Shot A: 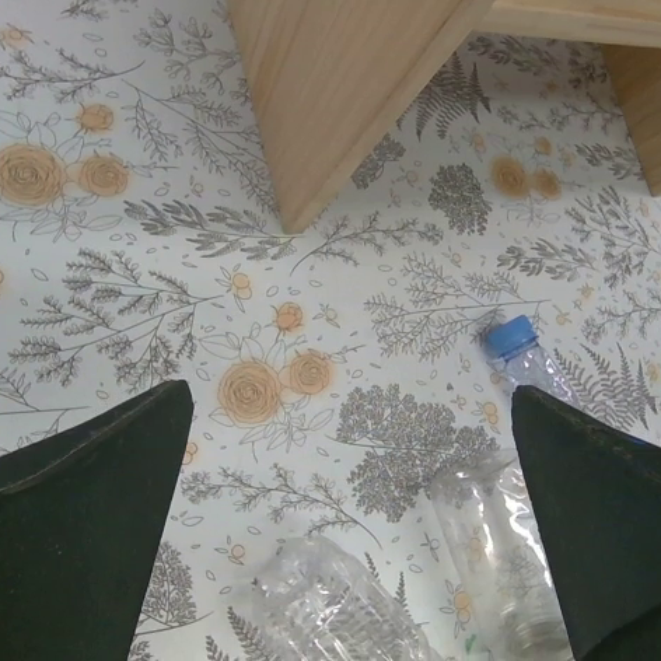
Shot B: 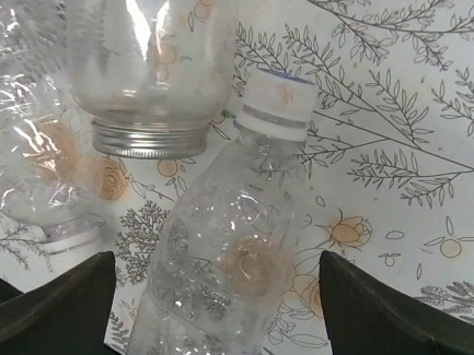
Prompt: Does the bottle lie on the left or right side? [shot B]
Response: left

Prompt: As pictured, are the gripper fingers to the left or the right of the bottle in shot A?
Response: left

